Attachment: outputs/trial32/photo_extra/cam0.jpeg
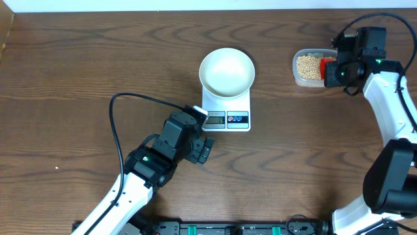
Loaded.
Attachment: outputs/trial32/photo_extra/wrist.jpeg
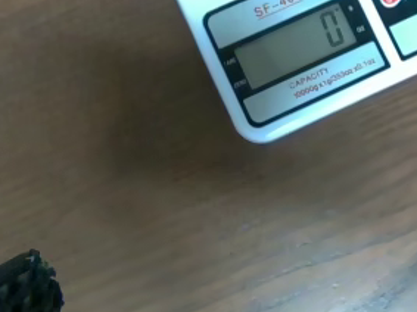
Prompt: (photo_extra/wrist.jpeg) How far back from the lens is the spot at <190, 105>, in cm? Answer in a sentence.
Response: In camera coordinates, the spot at <190, 105> has a depth of 22.6 cm.

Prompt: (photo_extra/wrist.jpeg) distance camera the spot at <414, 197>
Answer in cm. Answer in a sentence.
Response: From the lens, the spot at <414, 197> is about 20.8 cm away.

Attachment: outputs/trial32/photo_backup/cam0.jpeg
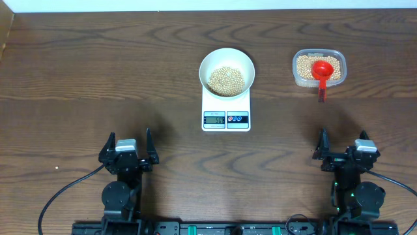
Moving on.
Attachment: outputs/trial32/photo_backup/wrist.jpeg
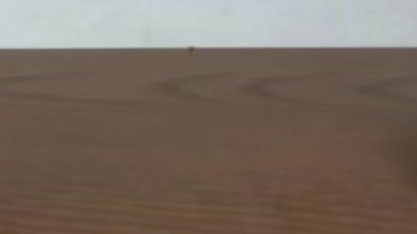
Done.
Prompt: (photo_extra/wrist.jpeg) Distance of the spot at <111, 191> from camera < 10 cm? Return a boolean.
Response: False

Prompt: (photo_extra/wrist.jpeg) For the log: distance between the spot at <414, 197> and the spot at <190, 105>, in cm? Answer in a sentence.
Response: The spot at <190, 105> lies at a distance from the spot at <414, 197> of about 11.1 cm.

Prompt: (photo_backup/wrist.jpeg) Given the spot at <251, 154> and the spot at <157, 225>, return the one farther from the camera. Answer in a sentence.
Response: Depth comparison of the spot at <251, 154> and the spot at <157, 225>: the farther is the spot at <251, 154>.

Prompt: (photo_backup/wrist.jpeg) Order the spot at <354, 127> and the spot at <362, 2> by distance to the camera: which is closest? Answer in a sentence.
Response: The spot at <354, 127> and the spot at <362, 2> differ in depth, and the closer of them is the spot at <354, 127>.

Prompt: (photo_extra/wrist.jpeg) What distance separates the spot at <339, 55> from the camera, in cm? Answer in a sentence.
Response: The spot at <339, 55> has a depth from the camera of 20.4 cm.

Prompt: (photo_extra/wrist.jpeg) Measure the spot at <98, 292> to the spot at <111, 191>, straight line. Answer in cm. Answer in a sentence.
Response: The 3D distance between the spot at <98, 292> and the spot at <111, 191> comes to 4.4 cm.

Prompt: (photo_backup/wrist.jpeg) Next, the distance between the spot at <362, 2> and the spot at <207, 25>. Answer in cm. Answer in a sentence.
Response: The vector from the spot at <362, 2> to the spot at <207, 25> has a length of 16.6 cm.

